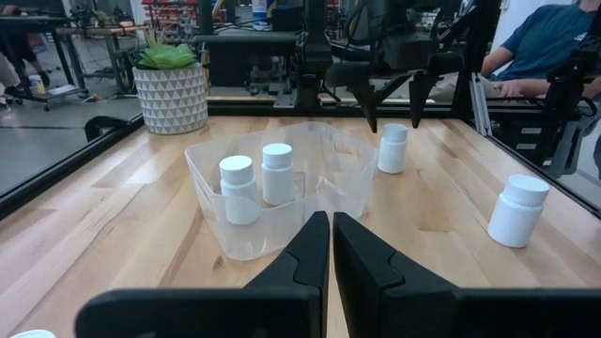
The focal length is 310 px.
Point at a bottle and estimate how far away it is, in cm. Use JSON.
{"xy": [520, 202], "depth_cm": 30.9}
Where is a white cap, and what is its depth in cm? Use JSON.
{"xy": [237, 173], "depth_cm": 31.5}
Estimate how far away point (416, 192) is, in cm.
42.2
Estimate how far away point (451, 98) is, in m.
0.795
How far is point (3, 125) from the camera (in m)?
2.845
